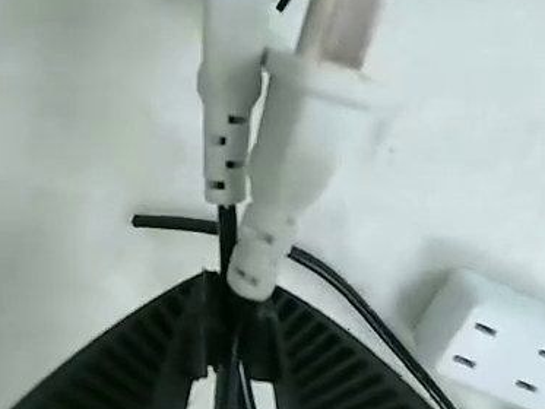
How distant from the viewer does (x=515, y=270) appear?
205 mm

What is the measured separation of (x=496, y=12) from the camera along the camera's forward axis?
6.99 inches

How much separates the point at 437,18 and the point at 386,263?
0.073 meters

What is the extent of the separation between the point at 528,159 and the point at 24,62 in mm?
144

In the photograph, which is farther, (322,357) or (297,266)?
(297,266)

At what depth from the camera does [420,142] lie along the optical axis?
190 mm

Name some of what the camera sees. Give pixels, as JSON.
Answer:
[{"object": "white two-prong plug", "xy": [291, 155]}]

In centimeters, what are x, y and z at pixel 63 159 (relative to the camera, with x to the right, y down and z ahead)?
(-6.1, -1.3, 19.0)

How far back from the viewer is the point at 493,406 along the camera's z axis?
0.224 m

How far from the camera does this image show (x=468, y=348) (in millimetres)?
192

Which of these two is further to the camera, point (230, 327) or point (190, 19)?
point (190, 19)

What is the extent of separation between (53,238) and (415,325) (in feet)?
0.378

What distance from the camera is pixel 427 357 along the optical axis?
19.5 centimetres

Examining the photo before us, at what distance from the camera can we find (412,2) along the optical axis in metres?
0.176

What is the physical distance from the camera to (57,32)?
178mm

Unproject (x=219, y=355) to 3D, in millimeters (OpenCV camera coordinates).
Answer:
(-10, 29, 128)

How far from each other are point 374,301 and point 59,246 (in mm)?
99
